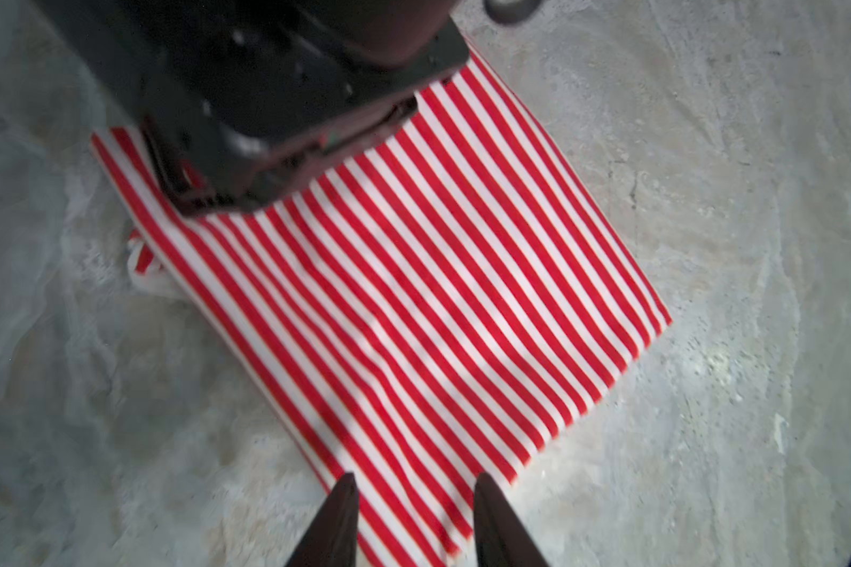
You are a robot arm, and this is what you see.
(1) How far forward of the tool tip is the striped cloth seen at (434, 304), along the tool axis?
Solution: Around 0.095 meters to go.
(2) Does the striped cloth appear on the left or right relative to the tool tip?
Solution: Easy: right.
